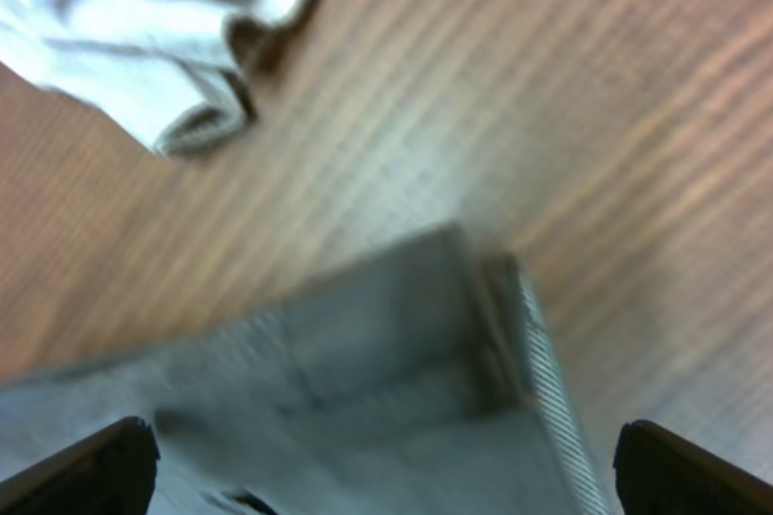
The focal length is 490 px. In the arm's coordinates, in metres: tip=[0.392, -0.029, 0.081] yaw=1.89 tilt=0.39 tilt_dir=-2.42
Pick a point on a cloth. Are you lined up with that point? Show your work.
Cloth: at (128, 50)
Going straight down, the gripper lands at: (424, 342)
Gap right in the picture ≈ -0.098 m
Gap up in the picture ≈ 0.102 m
Picture right, in the arm's axes = (cos(yaw), sin(yaw)) = (cos(1.89), sin(1.89)) = (-0.314, 0.949)
Picture up, in the arm's axes = (-sin(yaw), cos(yaw)) = (-0.949, -0.314)
Move = gap right × picture right + gap up × picture up = -0.098 × (-0.314, 0.949) + 0.102 × (-0.949, -0.314) = (-0.066, -0.125) m
New position = tip + move = (0.392, -0.029) + (-0.066, -0.125) = (0.326, -0.154) m
Length of the move = √((-0.066)² + (-0.125)²) = 0.141 m
Lined up (within 0.02 m)? 0.141 ≥ 0.02, so no
